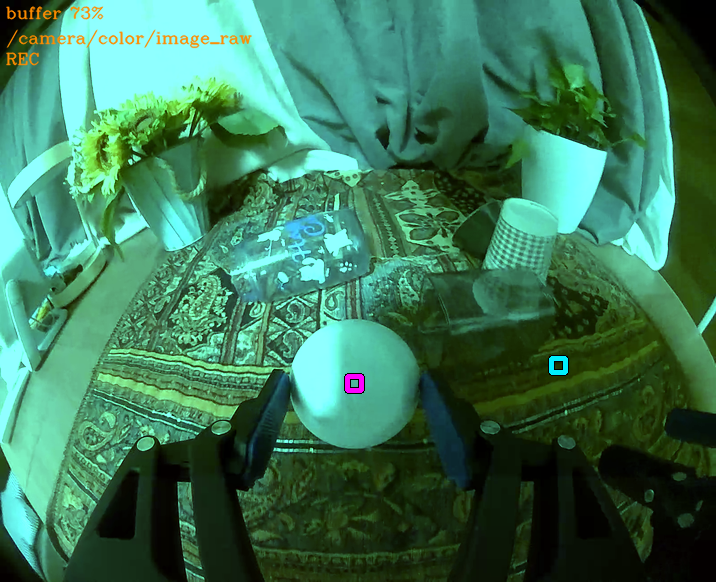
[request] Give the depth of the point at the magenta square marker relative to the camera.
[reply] 10.9 cm
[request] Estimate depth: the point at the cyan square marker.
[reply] 17.8 cm
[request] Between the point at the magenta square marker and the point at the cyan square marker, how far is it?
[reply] 18.5 cm
